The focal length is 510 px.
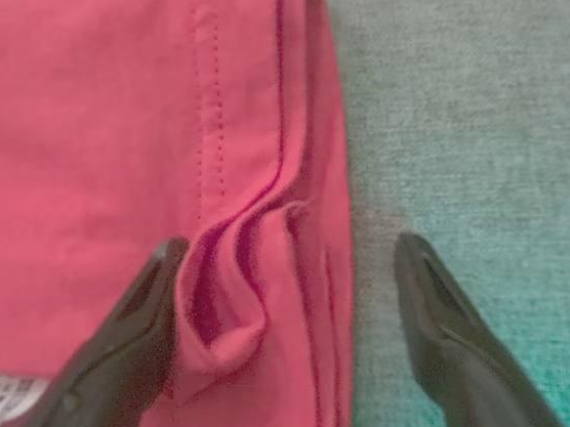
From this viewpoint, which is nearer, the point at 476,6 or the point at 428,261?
the point at 428,261

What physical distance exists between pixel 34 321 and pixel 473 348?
0.08m

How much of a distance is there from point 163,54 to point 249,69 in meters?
0.02

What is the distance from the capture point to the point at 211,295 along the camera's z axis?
94 mm

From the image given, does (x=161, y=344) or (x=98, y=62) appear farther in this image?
(x=98, y=62)

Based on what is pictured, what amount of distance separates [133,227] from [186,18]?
4.6 centimetres

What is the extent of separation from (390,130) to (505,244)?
0.03 meters

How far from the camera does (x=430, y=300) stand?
0.09 m

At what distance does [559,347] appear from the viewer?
0.290 ft

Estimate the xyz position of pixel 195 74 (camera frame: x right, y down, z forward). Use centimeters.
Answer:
(-1.9, -2.9, 10.5)

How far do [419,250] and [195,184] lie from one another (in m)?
0.05

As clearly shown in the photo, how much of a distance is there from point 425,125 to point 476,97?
0.01 metres

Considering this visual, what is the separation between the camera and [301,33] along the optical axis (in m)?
0.10

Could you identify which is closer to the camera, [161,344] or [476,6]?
[161,344]

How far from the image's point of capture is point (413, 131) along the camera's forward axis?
107mm

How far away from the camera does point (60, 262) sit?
0.10 metres

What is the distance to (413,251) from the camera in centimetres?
9.4

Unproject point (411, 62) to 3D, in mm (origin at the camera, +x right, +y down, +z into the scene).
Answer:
(28, -34, 113)

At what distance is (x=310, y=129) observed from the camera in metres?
0.10

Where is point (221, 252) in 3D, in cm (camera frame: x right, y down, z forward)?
(-1.2, 0.7, 9.2)

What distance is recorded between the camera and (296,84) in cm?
10.2
